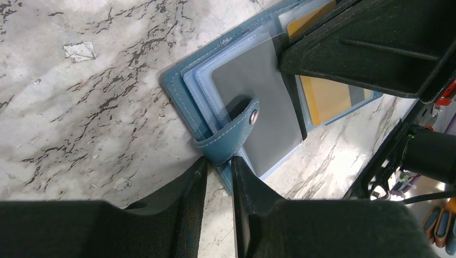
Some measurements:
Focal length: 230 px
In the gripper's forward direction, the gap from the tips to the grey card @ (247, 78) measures 3.2 centimeters.
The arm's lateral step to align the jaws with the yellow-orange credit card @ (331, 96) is 8.4 centimeters right.
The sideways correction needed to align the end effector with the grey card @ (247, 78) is 1.8 centimeters right.
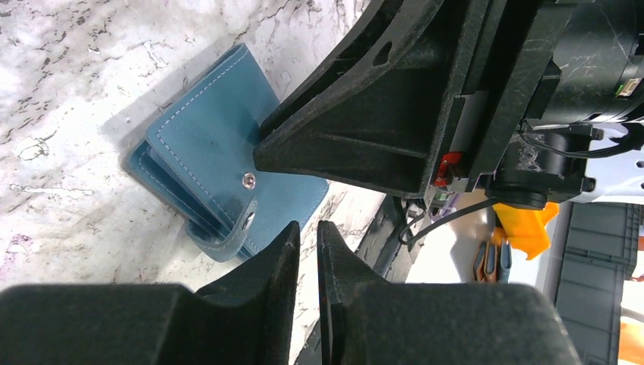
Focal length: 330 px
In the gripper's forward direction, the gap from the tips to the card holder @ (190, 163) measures 1.8 centimeters.
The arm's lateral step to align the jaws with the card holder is 5.1 centimeters left.
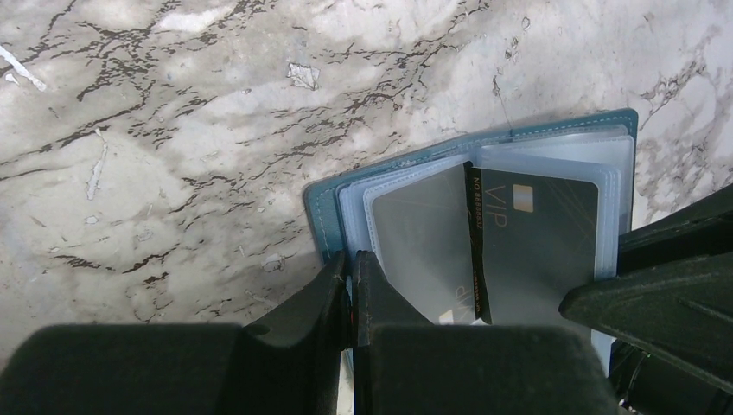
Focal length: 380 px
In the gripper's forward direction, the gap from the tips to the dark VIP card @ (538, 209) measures 1.2 centimeters.
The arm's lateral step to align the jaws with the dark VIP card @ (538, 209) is 7.3 centimeters right.
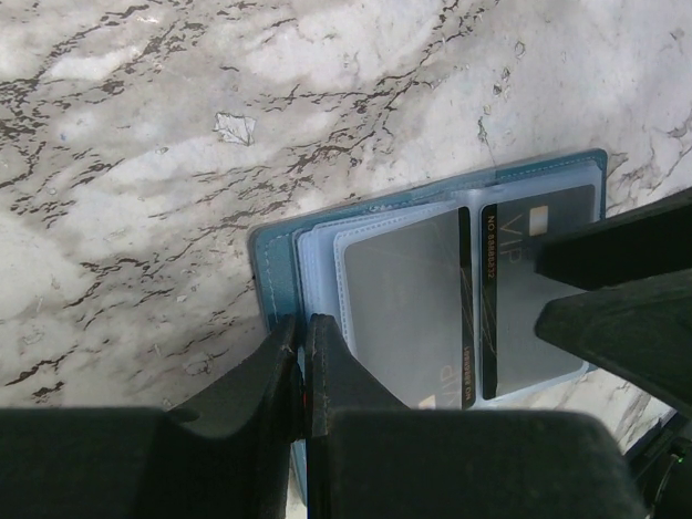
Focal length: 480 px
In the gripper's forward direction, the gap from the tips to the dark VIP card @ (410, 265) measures 2.3 centimeters.
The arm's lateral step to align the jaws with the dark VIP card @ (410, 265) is 3.5 centimeters right.
